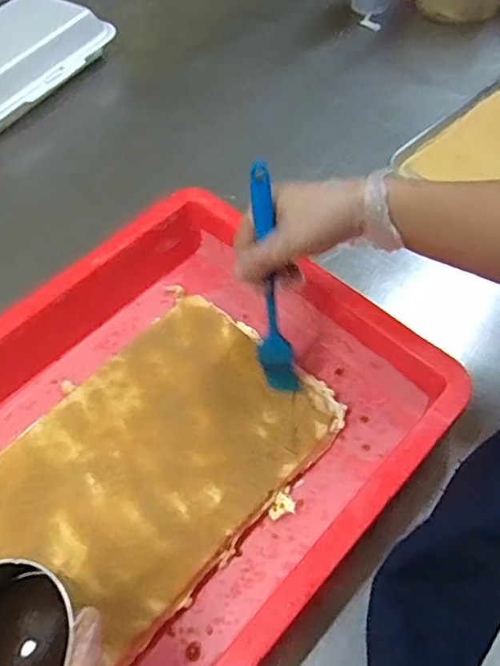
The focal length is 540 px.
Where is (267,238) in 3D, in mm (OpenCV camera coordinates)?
(13, -71, 398)

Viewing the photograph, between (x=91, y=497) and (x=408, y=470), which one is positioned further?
(x=91, y=497)

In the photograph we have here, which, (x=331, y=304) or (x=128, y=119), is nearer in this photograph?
(x=331, y=304)

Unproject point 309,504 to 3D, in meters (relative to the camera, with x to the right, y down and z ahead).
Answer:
(0.050, 0.141, 0.463)

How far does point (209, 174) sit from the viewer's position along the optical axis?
2.520 feet

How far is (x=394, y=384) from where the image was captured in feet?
1.620

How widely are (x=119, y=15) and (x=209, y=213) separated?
0.584m

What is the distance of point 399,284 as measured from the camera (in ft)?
1.883

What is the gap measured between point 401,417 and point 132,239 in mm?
314

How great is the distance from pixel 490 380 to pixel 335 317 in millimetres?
162

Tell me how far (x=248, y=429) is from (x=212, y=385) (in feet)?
0.178

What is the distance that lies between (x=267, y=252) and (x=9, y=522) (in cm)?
29.7

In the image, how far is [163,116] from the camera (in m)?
0.765

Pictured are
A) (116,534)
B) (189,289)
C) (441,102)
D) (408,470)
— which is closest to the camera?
(408,470)

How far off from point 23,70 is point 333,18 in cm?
49.5

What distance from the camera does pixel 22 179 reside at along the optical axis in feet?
2.510

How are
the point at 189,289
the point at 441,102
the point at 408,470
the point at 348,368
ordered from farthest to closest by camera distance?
the point at 441,102 > the point at 189,289 > the point at 348,368 > the point at 408,470

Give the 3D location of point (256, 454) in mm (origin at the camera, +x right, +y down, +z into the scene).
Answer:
(6, 100, 464)

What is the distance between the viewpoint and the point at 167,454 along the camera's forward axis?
18.53 inches

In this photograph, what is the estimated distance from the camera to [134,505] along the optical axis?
0.452 metres

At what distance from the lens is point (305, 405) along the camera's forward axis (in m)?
0.481

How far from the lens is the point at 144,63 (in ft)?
2.682

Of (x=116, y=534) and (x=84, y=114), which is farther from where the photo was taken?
(x=84, y=114)
